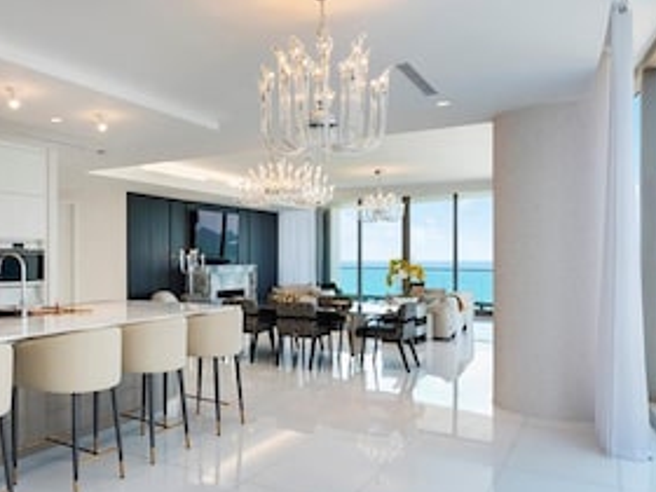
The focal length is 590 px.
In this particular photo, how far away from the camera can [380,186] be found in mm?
12541

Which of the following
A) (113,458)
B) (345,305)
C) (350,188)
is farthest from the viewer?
(350,188)

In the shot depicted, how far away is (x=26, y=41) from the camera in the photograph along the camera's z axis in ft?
10.2

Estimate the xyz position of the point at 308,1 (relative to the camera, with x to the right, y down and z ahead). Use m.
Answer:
(-0.14, -1.19, 2.98)

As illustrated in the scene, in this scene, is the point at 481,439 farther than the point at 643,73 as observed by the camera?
No

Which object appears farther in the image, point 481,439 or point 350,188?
point 350,188

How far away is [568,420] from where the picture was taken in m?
5.21

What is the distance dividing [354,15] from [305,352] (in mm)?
5568

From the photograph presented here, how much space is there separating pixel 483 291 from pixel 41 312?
15357mm

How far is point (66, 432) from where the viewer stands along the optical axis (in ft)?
12.1

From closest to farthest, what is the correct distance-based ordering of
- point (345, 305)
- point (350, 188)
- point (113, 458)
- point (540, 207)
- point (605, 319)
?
1. point (113, 458)
2. point (605, 319)
3. point (540, 207)
4. point (345, 305)
5. point (350, 188)

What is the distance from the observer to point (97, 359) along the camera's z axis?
3.04 metres

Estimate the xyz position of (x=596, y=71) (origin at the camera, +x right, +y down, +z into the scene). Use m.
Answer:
(1.69, -1.16, 4.60)

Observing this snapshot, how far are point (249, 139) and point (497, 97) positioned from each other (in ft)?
7.51

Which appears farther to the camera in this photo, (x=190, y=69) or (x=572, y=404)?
(x=572, y=404)

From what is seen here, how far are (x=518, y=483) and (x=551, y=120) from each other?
296 centimetres

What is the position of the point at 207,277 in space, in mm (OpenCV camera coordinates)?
(-2344, 596, 10797)

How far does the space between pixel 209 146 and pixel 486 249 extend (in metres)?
7.23

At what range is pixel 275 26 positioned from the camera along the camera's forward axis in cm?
326

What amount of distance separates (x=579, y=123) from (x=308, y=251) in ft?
31.8

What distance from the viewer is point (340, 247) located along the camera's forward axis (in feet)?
48.9

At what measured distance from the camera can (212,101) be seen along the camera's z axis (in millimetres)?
4698

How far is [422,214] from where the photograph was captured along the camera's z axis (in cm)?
1354
